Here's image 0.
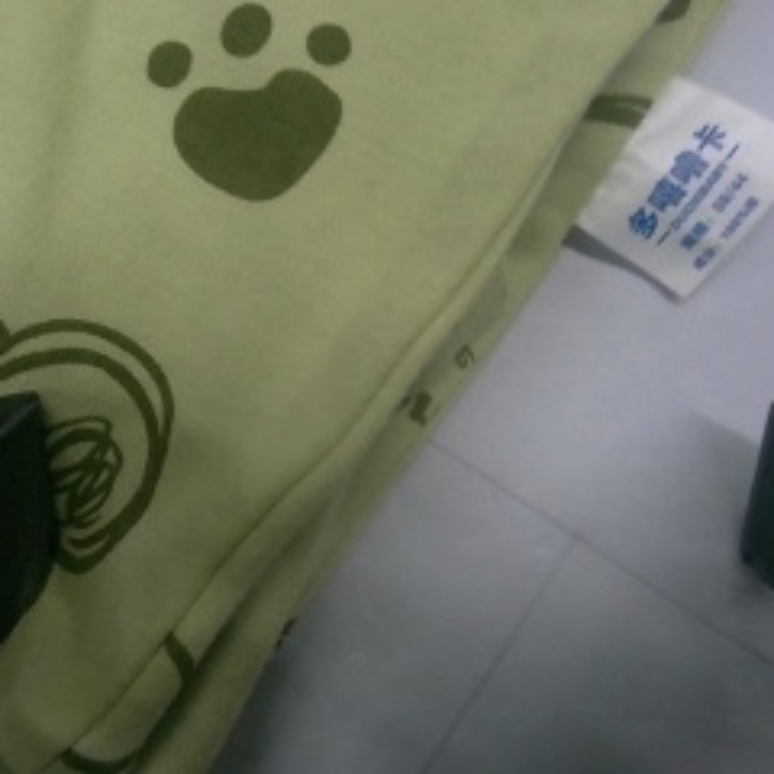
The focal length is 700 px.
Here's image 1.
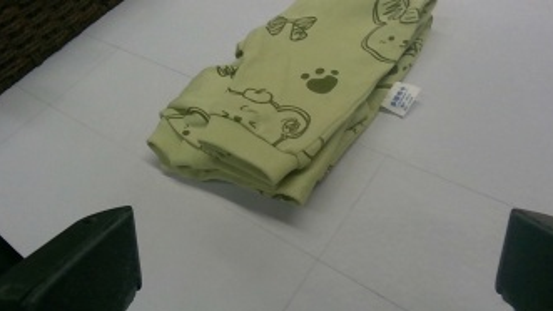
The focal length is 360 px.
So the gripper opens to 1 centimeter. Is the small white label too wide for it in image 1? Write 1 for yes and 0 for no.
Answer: 1
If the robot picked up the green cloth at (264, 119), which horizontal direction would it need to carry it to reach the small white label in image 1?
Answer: right
